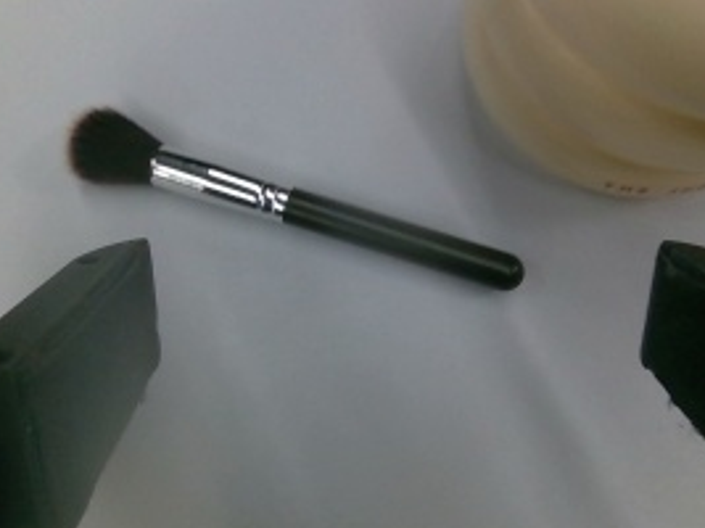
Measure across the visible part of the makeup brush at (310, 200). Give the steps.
True span ~ 14.5 cm
Endpoints: (73, 138), (502, 251)
Span in pixels = sqrt((502 - 73)**2 + (251 - 138)**2) = 444 px
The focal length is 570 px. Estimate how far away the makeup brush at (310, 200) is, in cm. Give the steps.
Distance from the camera = focal length * true span / span in pixels = 570 * 14.5 / 444 = 18.6 cm
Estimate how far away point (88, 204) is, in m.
0.20
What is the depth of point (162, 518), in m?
0.18
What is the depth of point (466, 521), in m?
0.17
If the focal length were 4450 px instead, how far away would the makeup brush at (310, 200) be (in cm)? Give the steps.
Distance from the camera = focal length * true span / span in pixels = 4450 * 14.5 / 444 = 145.3 cm
